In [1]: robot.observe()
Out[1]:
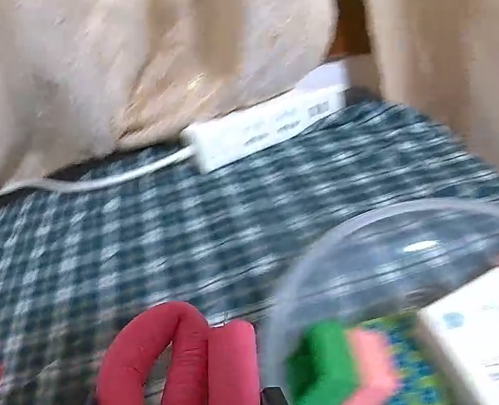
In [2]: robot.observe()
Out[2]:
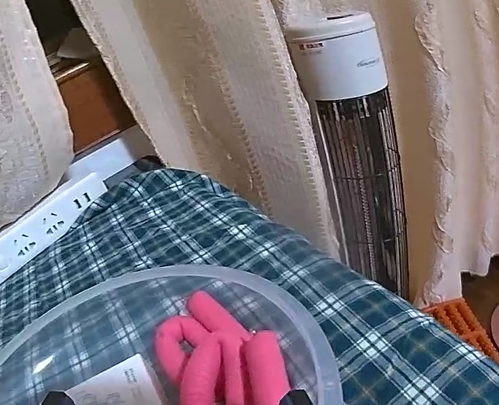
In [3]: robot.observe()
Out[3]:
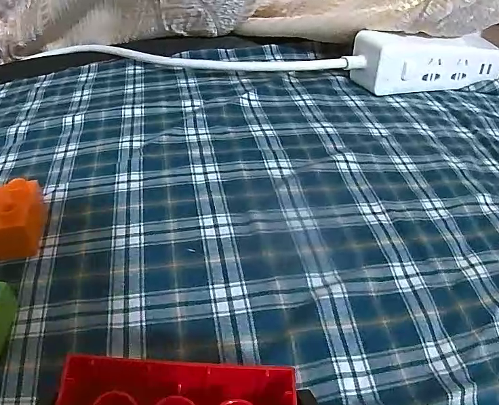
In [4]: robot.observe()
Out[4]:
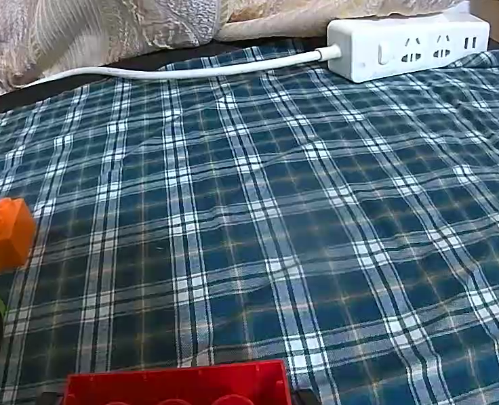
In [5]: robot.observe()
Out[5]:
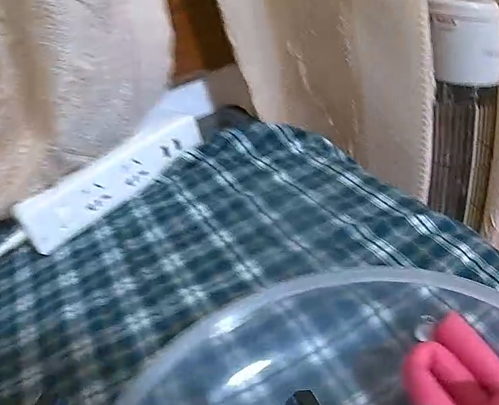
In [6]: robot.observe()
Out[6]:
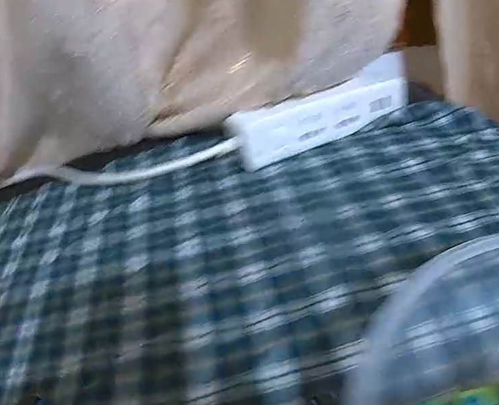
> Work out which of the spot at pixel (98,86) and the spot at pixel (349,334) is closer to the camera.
The spot at pixel (349,334).
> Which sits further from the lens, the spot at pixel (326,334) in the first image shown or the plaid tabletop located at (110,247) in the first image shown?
The plaid tabletop located at (110,247) in the first image shown.
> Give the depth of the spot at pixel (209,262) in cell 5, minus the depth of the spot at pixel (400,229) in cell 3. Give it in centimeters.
8.4 centimetres.
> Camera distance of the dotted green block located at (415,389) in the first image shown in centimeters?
17.0 centimetres.
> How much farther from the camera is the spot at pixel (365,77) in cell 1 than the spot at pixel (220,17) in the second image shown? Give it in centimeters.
12.0 centimetres.
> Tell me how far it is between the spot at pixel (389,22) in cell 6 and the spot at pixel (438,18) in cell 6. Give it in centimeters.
11.7 centimetres.
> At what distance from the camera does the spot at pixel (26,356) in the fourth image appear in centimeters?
13.7 centimetres.
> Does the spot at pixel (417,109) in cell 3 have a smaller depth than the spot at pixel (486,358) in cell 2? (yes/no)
No.
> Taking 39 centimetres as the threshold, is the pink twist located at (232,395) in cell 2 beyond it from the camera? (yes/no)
No.
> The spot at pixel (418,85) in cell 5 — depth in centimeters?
40.2 centimetres.
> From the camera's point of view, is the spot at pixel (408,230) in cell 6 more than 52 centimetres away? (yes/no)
No.
